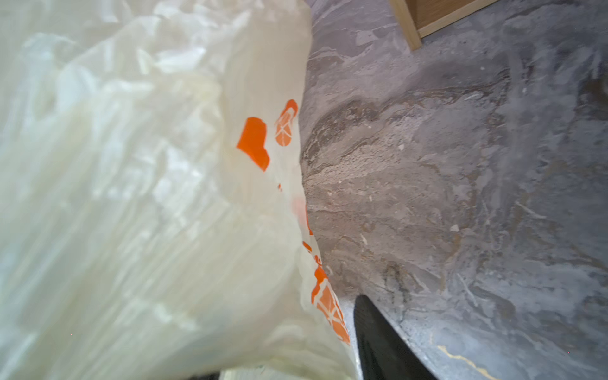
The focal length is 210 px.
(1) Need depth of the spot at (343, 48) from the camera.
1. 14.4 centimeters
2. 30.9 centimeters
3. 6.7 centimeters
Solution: 2
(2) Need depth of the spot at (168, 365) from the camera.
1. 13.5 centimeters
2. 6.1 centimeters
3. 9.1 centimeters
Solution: 2
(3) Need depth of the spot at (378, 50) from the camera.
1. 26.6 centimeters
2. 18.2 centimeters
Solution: 1
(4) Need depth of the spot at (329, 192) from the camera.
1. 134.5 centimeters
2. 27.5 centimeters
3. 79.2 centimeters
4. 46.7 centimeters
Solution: 2
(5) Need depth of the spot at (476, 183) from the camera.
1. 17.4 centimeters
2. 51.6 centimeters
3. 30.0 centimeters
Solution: 1
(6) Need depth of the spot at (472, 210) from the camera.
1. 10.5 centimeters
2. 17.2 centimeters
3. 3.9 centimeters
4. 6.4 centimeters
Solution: 2
